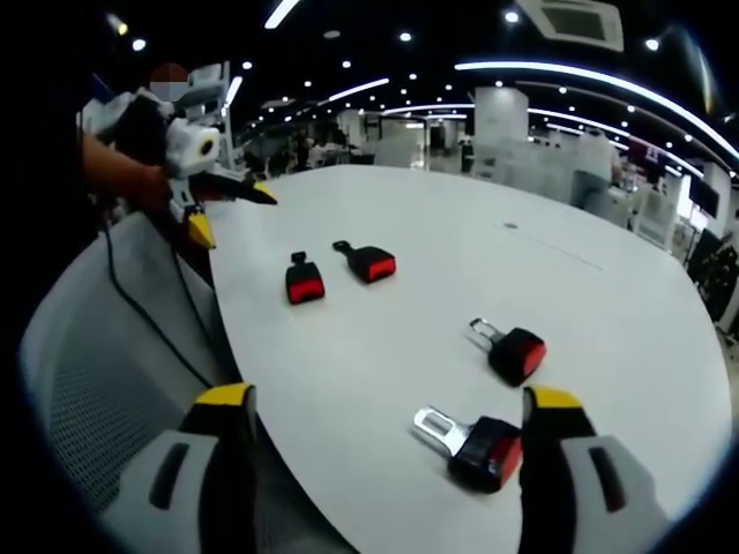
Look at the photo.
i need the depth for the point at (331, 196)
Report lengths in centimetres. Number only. 81.6
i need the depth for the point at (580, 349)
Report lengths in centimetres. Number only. 21.0
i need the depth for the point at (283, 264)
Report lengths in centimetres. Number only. 40.3
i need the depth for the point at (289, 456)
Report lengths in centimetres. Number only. 14.5
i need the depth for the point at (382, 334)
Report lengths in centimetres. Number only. 25.9
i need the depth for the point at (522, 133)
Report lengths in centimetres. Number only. 357.4
